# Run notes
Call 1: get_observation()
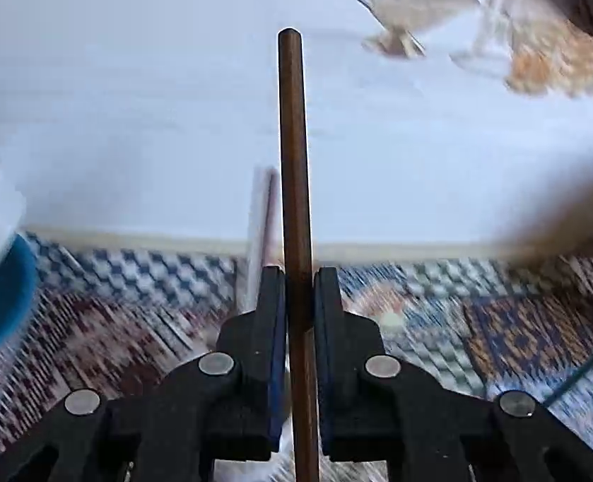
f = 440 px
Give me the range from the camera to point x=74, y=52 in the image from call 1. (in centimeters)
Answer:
29.8
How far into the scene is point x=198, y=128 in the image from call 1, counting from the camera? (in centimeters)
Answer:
36.0
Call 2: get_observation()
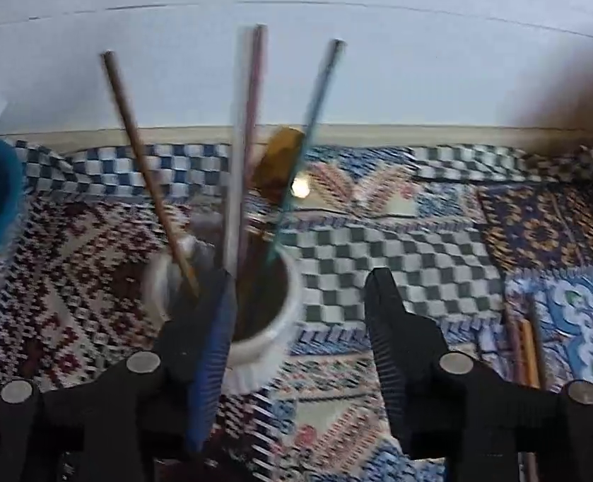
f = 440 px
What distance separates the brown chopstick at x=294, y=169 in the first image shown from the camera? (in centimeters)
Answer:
12.9
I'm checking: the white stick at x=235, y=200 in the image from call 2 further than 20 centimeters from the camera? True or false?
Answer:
true
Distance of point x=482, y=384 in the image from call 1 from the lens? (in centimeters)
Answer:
38.6
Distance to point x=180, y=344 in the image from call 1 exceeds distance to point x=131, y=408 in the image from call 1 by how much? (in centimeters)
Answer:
31.3
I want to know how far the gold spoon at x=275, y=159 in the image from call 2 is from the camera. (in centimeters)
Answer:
25.2
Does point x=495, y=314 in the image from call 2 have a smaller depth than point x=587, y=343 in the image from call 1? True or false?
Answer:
true
